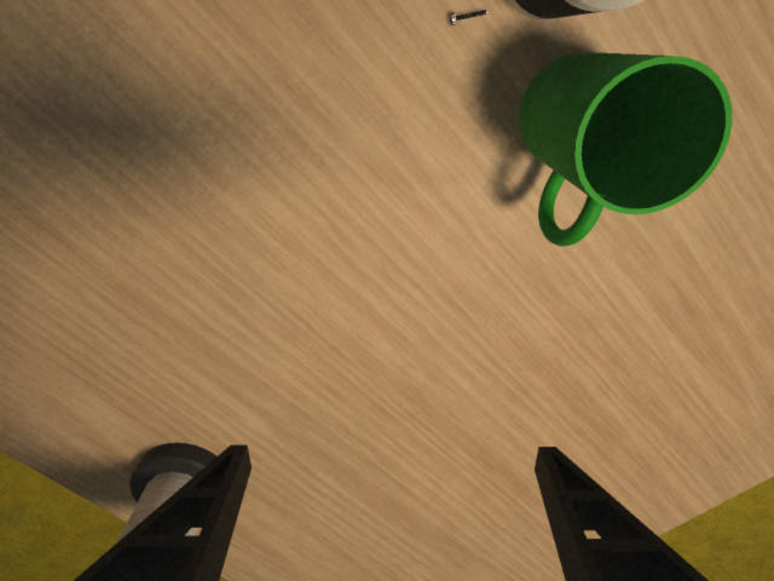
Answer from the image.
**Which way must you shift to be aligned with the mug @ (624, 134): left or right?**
Right

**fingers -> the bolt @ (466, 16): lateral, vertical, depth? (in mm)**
Right 44 mm / up 100 mm / forward 258 mm

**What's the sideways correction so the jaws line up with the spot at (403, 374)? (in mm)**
Right 9 mm

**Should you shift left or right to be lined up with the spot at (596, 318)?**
Right

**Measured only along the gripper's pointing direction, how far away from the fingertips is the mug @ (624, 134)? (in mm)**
250 mm

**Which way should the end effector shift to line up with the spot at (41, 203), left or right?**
Left

